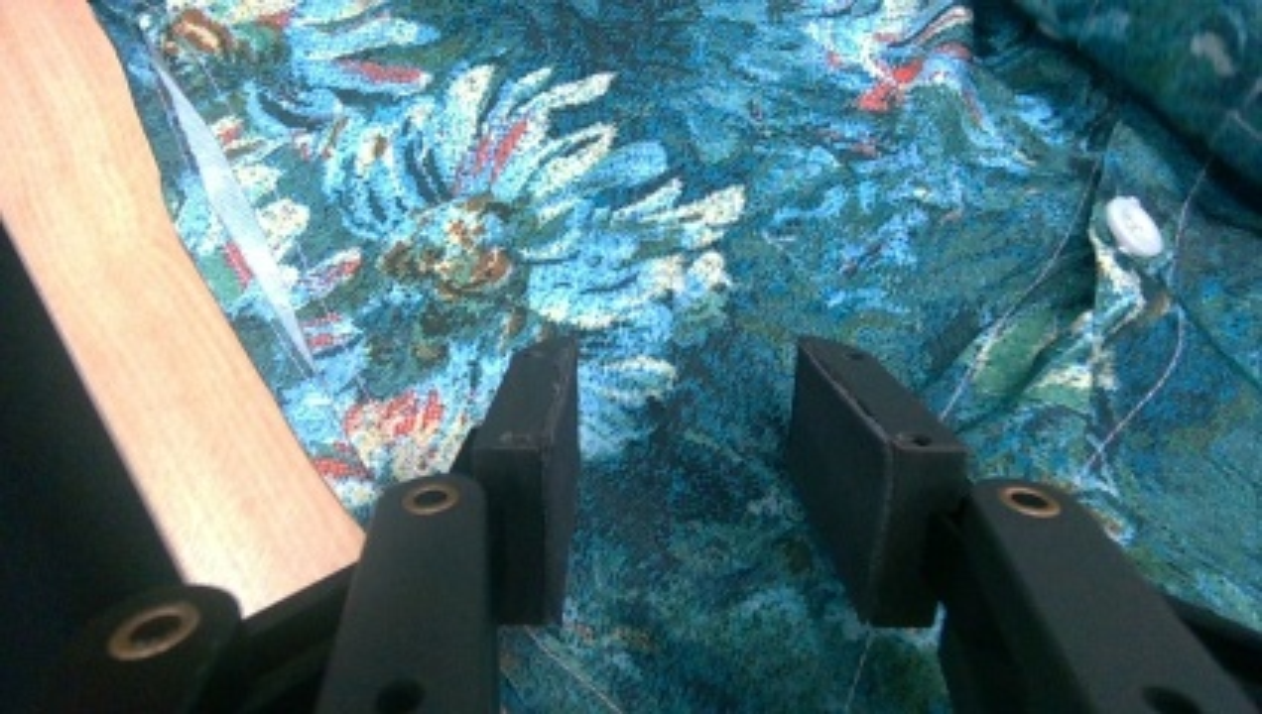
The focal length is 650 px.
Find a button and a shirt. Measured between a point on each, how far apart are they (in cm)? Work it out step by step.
Button: at (1132, 227), depth ≈ 13.2 cm
Shirt: at (715, 224), depth ≈ 13.8 cm
Offset in the image plane ≈ 8.5 cm
Depth offset = 13.8 − 13.2 = 0.6 cm
Straight-line distance = √(offset in the image plane² + depth offset²) = √(8.5² + 0.6²) = 8.5 cm
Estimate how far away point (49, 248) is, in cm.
13.2
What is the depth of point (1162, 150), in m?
0.138
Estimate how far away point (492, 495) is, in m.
0.073
